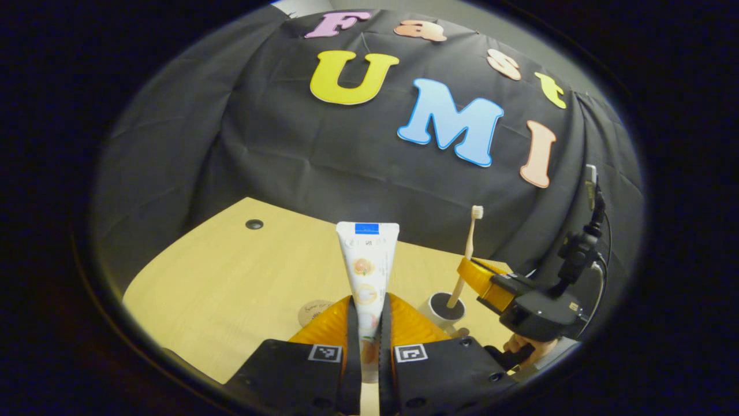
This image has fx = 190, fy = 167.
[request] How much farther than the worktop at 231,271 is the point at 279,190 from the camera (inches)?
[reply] 18.7
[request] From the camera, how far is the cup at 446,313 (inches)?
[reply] 12.1
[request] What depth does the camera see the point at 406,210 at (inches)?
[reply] 32.1
